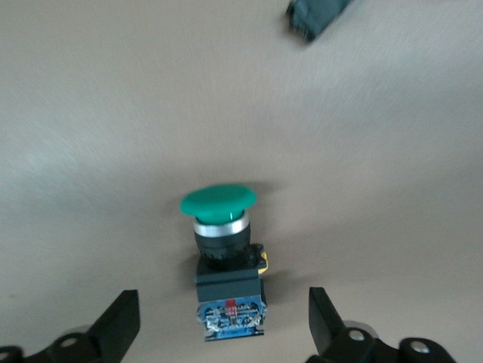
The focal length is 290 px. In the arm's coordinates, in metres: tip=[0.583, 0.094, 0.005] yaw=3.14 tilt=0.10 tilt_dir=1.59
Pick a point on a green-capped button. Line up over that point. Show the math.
Green-capped button: at (215, 204)
Spot straight below the gripper: (225, 295)
Error right in the picture: about -0.002 m
Error up in the picture: about 0.056 m
Picture right, in the arm's axes = (cos(yaw), sin(yaw)) = (cos(3.14), sin(3.14)) = (-1.000, 0.002)
Picture up, in the arm's axes = (-sin(yaw), cos(yaw)) = (-0.002, -1.000)
Move = error right * picture right + error up * picture up = -0.002 * (-1.000, 0.002) + 0.056 * (-0.002, -1.000) = (0.002, -0.056) m
New position = tip + move = (0.583, 0.094) + (0.002, -0.056) = (0.585, 0.038) m
Length of the move = sqrt(0.002^2 + (-0.056)^2) = 0.056 m
Lined up before the move (within 0.02 m)? 0.056 >= 0.02, so no
